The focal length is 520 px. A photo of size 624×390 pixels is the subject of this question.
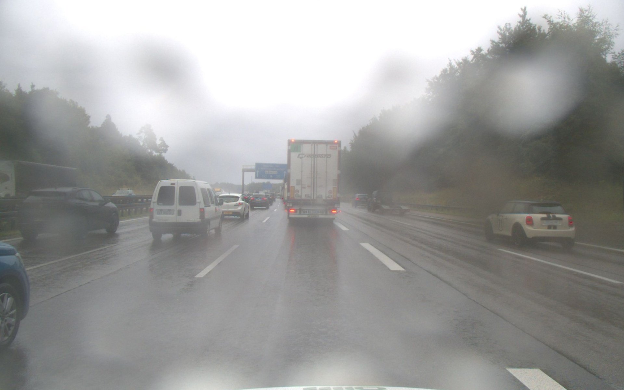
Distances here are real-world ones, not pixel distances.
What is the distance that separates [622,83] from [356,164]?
36.6 metres

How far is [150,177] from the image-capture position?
53.0ft

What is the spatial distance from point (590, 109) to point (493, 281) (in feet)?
101

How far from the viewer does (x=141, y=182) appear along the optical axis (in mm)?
16124

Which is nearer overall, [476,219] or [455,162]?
[476,219]

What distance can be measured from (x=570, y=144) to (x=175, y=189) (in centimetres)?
2898

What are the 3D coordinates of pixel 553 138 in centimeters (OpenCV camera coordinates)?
(1620, -344, 3586)

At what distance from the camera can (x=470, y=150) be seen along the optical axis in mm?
65575

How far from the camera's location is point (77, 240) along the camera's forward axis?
15789 millimetres

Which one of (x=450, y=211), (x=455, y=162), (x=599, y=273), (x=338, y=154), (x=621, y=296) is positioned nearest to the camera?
(x=621, y=296)

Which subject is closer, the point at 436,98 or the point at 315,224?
the point at 315,224

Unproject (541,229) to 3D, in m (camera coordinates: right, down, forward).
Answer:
(6.40, 1.03, 14.93)

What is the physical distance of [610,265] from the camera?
464 inches

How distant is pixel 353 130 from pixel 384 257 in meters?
13.2

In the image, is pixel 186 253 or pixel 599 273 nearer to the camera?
pixel 599 273

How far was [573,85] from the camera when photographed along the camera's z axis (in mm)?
36505

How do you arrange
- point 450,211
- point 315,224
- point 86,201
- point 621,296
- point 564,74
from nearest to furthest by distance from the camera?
point 621,296
point 86,201
point 315,224
point 564,74
point 450,211

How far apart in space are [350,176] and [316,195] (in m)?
1.87

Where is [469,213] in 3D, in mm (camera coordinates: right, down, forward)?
(12795, 1739, 44141)

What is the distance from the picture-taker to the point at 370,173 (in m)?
25.3

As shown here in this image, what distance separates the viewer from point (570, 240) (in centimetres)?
1488

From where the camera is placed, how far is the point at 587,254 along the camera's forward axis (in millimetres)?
14577

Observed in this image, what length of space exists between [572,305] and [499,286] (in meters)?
1.61
